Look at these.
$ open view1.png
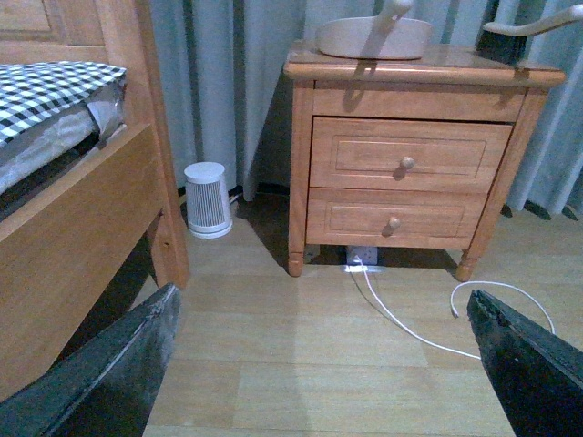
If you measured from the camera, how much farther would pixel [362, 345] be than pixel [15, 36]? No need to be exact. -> By about 7 inches.
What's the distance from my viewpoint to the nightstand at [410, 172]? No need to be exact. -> The camera is 28 inches from the nightstand at [410, 172].
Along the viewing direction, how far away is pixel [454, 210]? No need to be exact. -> It's 30 inches away.
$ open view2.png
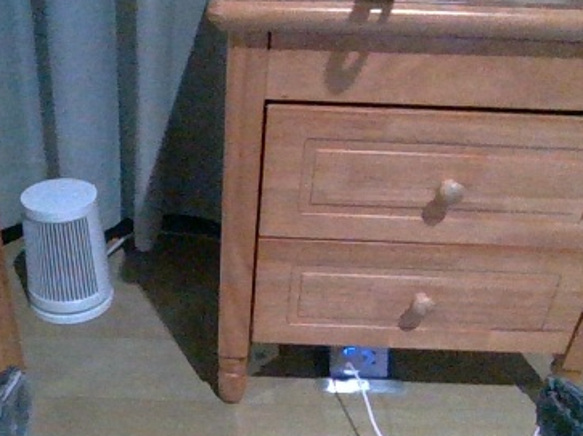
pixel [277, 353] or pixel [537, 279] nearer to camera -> Pixel [537, 279] is closest.
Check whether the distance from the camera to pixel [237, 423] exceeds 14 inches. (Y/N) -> Y
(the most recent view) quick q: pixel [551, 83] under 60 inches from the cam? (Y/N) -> Y
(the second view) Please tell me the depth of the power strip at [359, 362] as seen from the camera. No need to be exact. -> Close to 34 inches.
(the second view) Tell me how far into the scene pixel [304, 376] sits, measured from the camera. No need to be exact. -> Roughly 34 inches from the viewpoint.
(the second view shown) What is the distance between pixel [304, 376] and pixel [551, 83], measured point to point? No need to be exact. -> Roughly 18 inches.
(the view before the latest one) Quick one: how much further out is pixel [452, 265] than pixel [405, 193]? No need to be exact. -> Around 8 inches, I think.
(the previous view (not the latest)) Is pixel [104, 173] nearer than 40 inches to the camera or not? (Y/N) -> Y
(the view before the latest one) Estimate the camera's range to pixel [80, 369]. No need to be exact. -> 3 inches.
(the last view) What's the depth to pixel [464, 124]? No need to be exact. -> The camera is 26 inches from pixel [464, 124].
